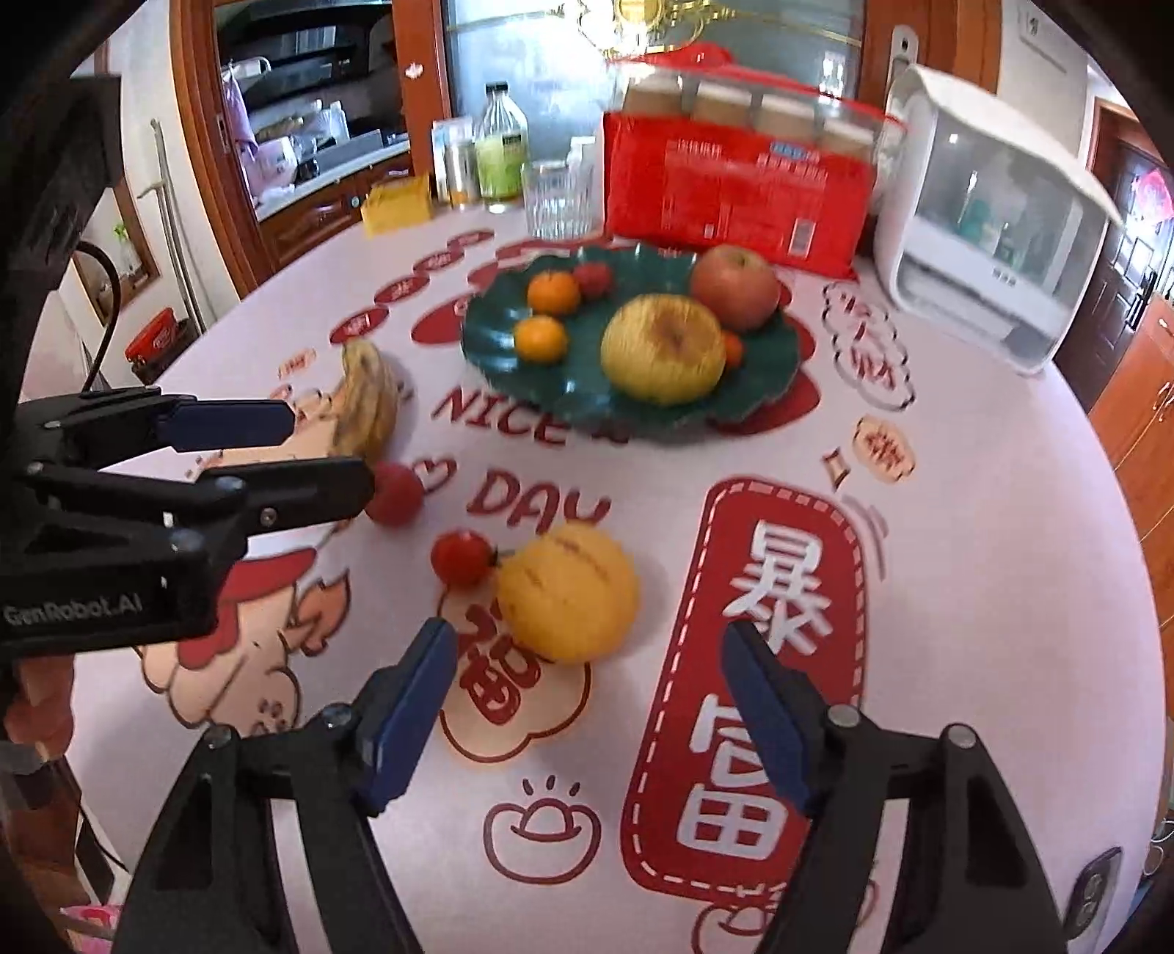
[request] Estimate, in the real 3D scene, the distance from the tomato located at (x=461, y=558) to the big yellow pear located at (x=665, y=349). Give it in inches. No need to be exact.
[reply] 6
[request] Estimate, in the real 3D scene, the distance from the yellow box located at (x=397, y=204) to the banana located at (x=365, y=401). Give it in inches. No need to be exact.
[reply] 18
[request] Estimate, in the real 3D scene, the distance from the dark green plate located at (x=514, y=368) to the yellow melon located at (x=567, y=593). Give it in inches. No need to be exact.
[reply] 7
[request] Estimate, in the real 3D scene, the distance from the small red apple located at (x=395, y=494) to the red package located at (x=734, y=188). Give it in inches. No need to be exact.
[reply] 17
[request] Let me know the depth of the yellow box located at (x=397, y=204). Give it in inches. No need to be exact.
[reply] 19
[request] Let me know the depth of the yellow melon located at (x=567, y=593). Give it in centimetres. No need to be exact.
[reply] 15
